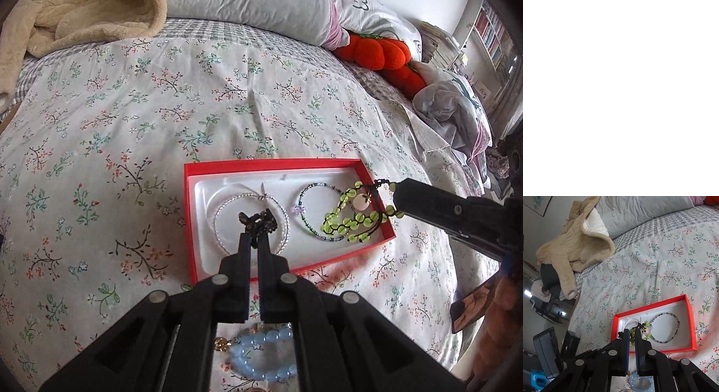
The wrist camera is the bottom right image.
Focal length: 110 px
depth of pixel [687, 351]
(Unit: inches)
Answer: About 5.8 in.
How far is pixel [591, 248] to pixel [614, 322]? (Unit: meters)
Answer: It comes to 0.704 m.
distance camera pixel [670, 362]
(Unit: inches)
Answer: About 2.4 in.
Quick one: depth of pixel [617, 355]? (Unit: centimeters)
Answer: About 7.1 cm.
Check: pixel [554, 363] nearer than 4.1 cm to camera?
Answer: no
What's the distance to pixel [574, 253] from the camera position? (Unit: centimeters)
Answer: Somewhere near 89.4 cm.
